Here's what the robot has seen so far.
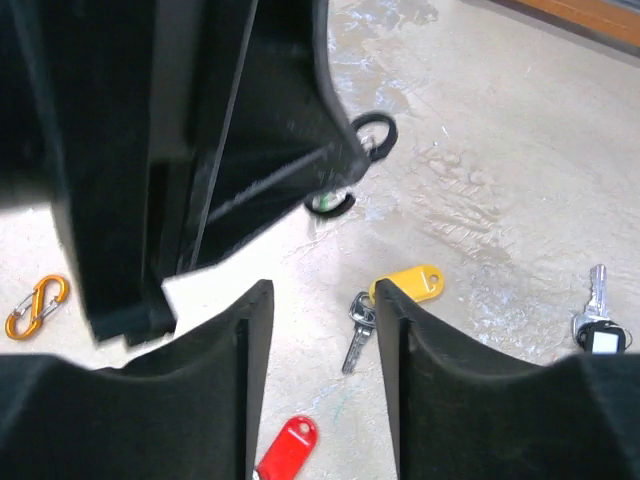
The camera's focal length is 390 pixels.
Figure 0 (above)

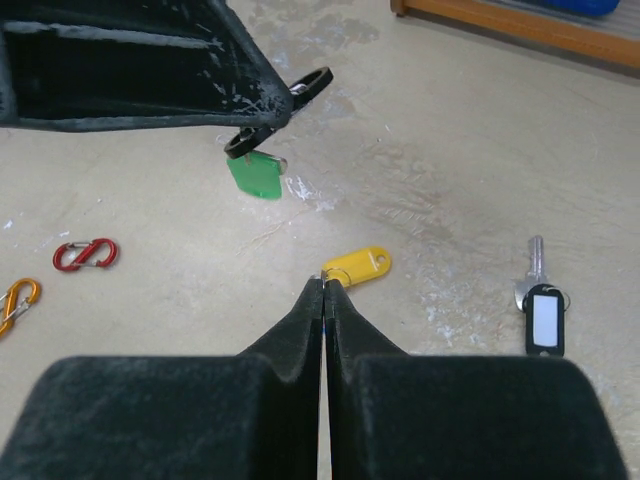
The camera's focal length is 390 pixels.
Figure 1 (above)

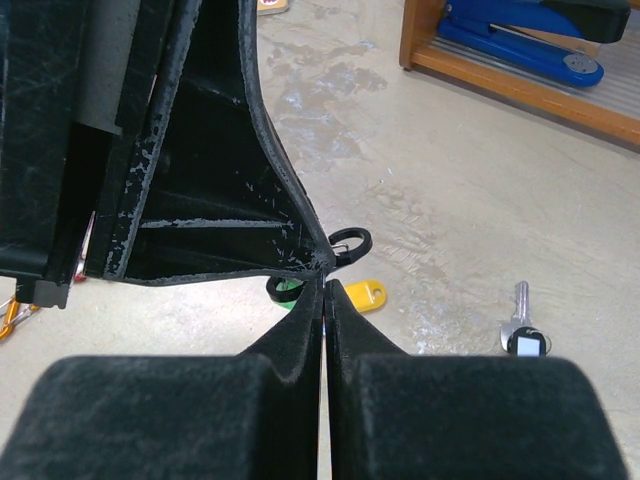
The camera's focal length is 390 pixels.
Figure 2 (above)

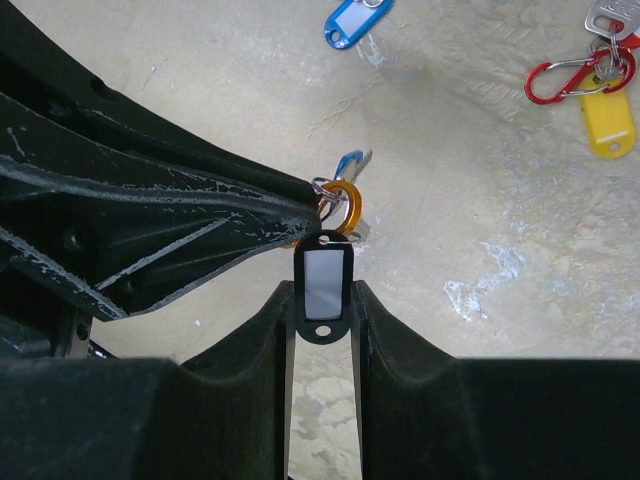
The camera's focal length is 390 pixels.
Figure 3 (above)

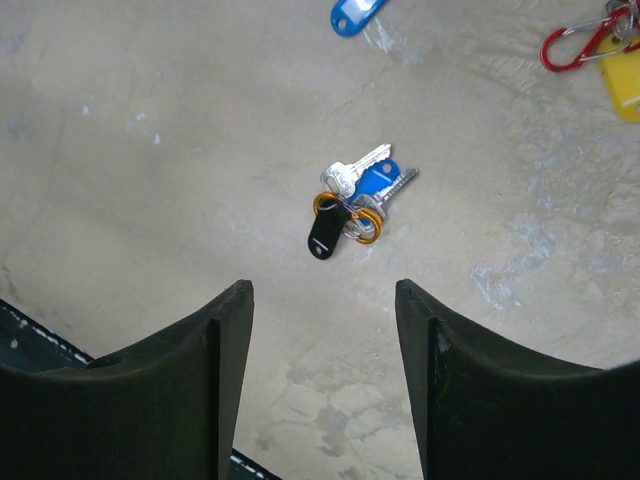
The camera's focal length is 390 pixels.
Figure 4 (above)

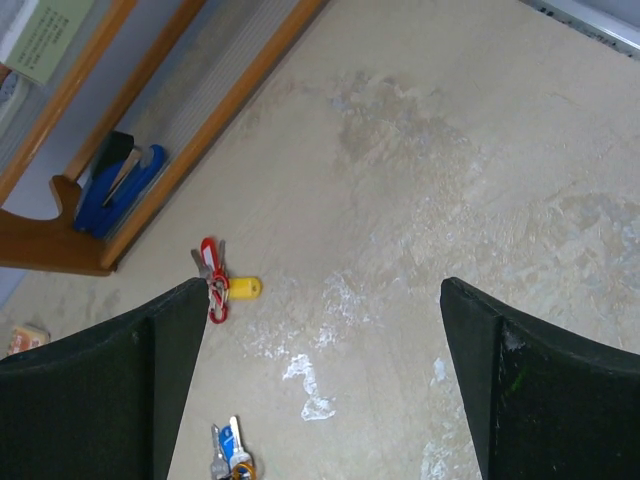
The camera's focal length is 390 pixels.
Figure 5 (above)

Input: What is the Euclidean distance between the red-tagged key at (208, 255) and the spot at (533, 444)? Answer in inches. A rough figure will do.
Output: ~15 in
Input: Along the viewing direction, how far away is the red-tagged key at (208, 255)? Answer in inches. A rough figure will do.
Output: ~17 in
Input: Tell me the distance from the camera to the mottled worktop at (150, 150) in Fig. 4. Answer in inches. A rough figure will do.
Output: ~12 in
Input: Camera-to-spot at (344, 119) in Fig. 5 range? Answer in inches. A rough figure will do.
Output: ~15 in
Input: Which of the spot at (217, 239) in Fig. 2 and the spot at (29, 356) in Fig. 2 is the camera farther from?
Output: the spot at (29, 356) in Fig. 2
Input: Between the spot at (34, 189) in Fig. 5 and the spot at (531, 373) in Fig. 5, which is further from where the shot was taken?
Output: the spot at (34, 189) in Fig. 5
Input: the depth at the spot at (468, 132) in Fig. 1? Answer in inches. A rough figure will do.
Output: ~12 in
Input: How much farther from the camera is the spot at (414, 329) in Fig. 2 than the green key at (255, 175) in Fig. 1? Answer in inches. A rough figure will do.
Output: 5 in
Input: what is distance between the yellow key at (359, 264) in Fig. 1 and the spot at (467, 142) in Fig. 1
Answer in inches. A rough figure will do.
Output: ~5 in
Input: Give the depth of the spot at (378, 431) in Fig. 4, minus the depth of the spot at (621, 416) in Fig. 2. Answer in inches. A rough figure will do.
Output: 3 in
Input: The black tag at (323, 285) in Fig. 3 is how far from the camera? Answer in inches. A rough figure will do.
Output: ~6 in
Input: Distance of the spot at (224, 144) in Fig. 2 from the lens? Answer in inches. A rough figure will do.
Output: ~4 in
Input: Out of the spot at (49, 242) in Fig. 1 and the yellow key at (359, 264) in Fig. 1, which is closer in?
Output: the yellow key at (359, 264) in Fig. 1
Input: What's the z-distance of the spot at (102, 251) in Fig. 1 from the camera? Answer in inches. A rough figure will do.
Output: ~12 in
